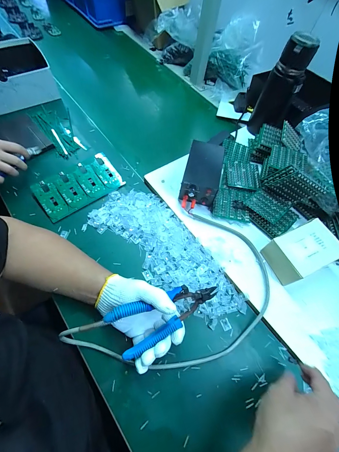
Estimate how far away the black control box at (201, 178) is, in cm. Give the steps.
Opposite edges: (207, 142), (192, 208)
Actual size ≈ 15.8 cm
Size in the image = √((207 − 192)² + (208 − 142)²) = 68 px
Focal length ≈ 220 px
Depth = focal length × actual size / size in the image = 220 × 15.8 / 68 = 51.1 cm
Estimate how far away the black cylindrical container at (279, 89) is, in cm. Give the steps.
Opposite edges: (306, 33), (255, 135)
Actual size ≈ 30.0 cm
Size in the image = √((306 − 255)² + (135 − 33)²) = 114 px
Depth = focal length × actual size / size in the image = 220 × 30.0 / 114 = 57.9 cm
